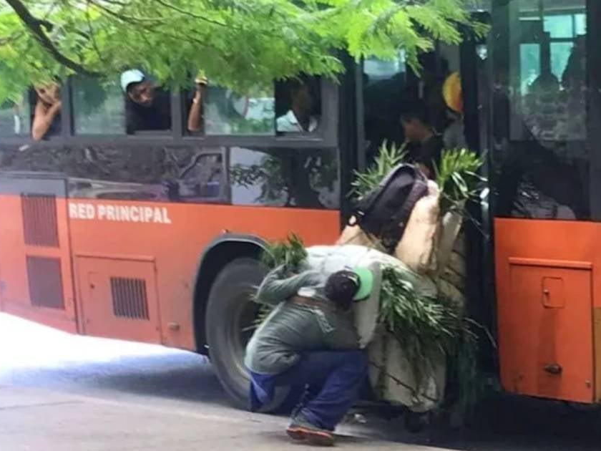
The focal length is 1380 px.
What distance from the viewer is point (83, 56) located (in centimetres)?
798

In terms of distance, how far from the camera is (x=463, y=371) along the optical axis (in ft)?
25.9

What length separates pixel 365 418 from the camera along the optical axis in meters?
9.13

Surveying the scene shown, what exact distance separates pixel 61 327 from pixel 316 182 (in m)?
3.05

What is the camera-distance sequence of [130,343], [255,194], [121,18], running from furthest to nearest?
1. [130,343]
2. [255,194]
3. [121,18]

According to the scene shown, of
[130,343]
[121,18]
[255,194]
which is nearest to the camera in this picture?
[121,18]

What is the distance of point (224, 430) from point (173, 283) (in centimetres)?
213

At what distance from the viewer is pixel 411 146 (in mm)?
8504

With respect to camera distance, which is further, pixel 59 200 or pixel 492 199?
pixel 59 200

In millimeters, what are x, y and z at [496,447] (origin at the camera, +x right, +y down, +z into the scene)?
(1186, 1338, 8322)

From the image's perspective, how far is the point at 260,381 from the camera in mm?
7740

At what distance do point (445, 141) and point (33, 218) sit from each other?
4.08m

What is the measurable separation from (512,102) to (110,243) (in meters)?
3.76

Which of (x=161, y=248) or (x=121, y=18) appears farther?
(x=161, y=248)

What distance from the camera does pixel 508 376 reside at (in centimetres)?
792

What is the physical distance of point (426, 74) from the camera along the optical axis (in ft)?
27.5

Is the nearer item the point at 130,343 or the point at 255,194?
the point at 255,194

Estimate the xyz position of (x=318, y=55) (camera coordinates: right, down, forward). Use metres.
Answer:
(0.10, -0.97, 7.88)

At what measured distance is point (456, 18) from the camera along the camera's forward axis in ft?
25.3

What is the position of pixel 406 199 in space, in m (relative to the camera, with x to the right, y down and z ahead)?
(0.61, -0.15, 7.86)

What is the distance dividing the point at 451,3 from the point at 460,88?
70cm

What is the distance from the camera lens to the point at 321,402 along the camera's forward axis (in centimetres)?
762

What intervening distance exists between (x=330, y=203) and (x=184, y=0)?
77.0 inches
